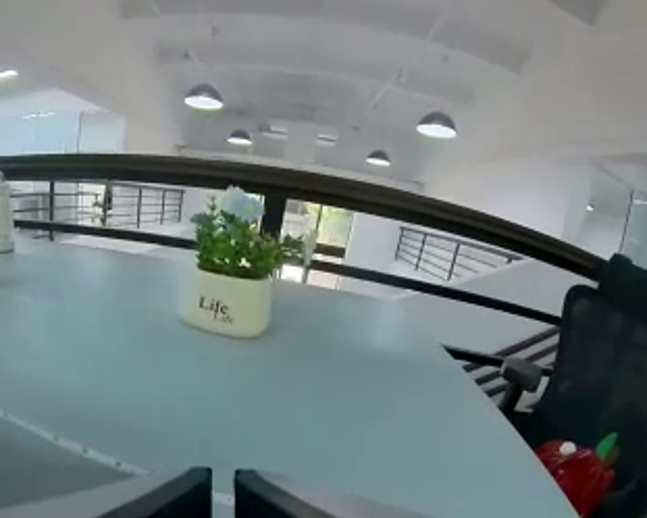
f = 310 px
Can you estimate how far the spot at (394, 173) is from the spot at (271, 26) in feet? Reply in plain English. Answer: ~13.4 ft
Tell me the distance from the viewpoint to the spot at (211, 392). In feet, please. Reply in plain English. Answer: Close to 0.8 ft.
Please identify which of the spot at (271, 26) and the spot at (138, 311) is nearest the camera. Reply in plain English. Answer: That would be the spot at (138, 311).
Find the distance between the spot at (331, 167) and the camera. In feet, please. Reply in plain English. Answer: Around 22.3 ft.
